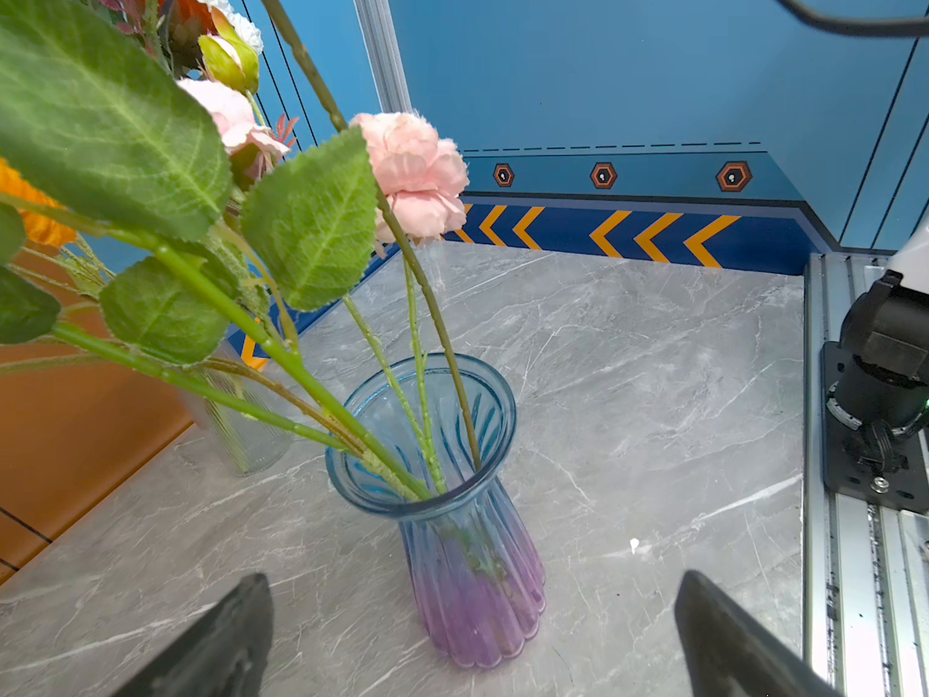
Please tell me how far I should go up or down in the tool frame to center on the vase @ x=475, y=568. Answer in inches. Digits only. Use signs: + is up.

-5.3

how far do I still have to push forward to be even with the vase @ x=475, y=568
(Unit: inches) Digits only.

4.4

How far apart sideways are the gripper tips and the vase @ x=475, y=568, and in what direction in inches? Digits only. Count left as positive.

-0.1

